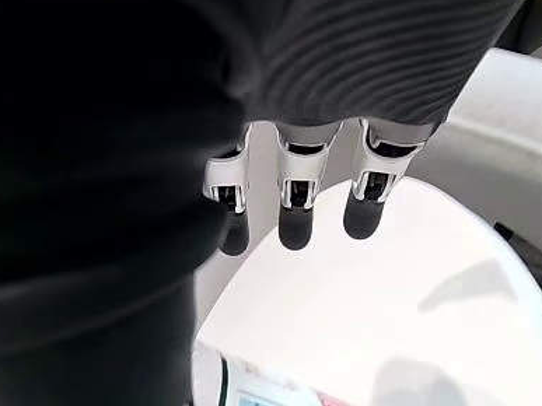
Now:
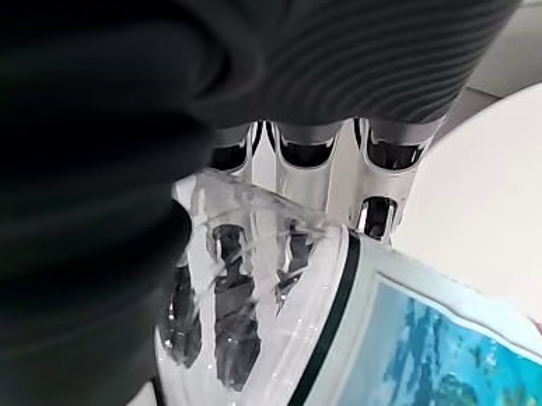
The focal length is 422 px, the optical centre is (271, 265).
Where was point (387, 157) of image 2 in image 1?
on the gripper
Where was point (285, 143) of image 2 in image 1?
on the gripper
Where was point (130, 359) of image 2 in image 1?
on the gripper
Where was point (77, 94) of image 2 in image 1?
on the gripper
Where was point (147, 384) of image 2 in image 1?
on the gripper
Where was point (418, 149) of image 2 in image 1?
on the gripper
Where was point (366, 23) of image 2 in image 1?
on the gripper
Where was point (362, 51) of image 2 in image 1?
on the gripper
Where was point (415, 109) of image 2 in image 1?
on the gripper
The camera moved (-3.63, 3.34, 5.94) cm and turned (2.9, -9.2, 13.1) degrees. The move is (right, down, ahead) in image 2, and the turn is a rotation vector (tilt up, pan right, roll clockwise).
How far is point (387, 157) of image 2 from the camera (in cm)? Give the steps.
Match in image 1: it moves with the camera, so can't triangulate
Estimated depth: about 12.0 cm
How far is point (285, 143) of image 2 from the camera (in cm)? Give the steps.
Match in image 1: it moves with the camera, so can't triangulate
Estimated depth: about 12.2 cm
